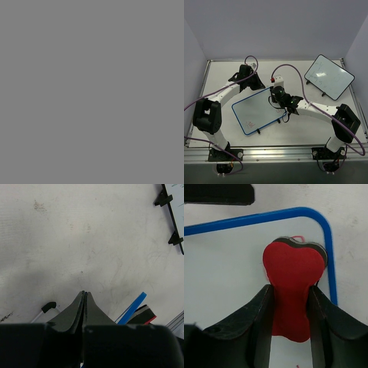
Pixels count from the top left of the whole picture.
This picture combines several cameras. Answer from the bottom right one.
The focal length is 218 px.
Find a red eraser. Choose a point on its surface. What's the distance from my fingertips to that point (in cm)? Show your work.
Where the fingertips would meet: pixel (287, 286), depth ~ 14.9 cm
Red eraser: pixel (292, 265), depth ~ 13.2 cm
Ahead = object depth - fingertip depth = 13.2 - 14.9 = -1.7 cm
Right of the fingertips ~ 0.4 cm
Down from the fingertips ~ -1.5 cm
Total distance = sqrt(ahead**2 + right**2 + down**2) = sqrt((-1.7)**2 + 0.4**2 + (-1.5)**2) = 2.3 cm
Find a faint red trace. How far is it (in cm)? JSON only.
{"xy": [297, 238], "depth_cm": 14.7}
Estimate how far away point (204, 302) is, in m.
0.162
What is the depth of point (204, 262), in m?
0.149
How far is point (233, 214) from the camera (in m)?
0.307
